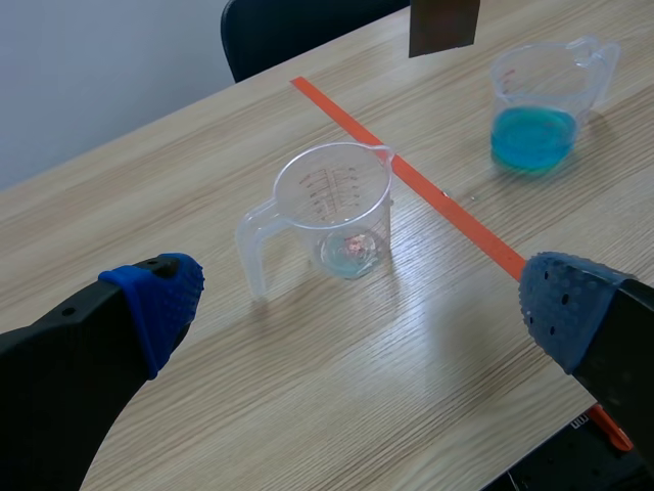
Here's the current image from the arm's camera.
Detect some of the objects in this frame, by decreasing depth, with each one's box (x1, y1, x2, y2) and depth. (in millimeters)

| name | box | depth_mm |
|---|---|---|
| black chair | [221, 0, 410, 82] | 667 |
| clear plastic measuring cup | [492, 36, 620, 171] | 403 |
| clear plastic measuring cup | [236, 142, 394, 297] | 368 |

